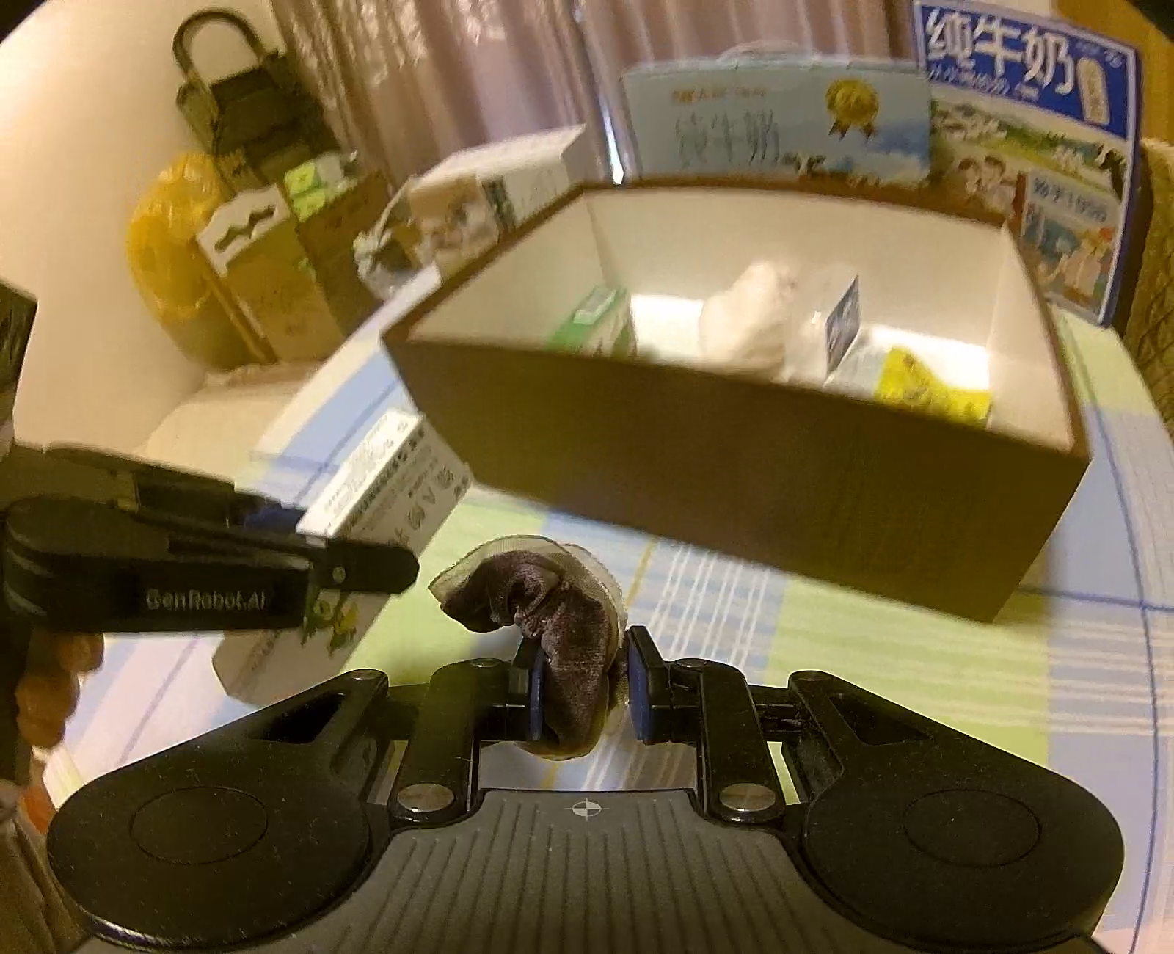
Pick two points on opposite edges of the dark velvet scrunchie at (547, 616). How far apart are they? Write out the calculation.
True size ≈ 5.2 cm
Edge pixels: (496, 540), (604, 729)
Size in pixels = sqrt((604 - 496)^2 + (729 - 540)^2) = 218 px
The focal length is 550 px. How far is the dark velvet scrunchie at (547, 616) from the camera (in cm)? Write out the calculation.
Distance from the camera = focal length * true size / size in pixels = 550 * 5.2 / 218 = 13.1 cm
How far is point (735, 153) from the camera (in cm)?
40.4
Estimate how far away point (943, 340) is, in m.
0.346
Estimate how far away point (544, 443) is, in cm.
28.3
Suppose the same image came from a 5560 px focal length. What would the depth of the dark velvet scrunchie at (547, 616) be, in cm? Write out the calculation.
Distance from the camera = focal length * true size / size in pixels = 5560 * 5.2 / 218 = 132.6 cm
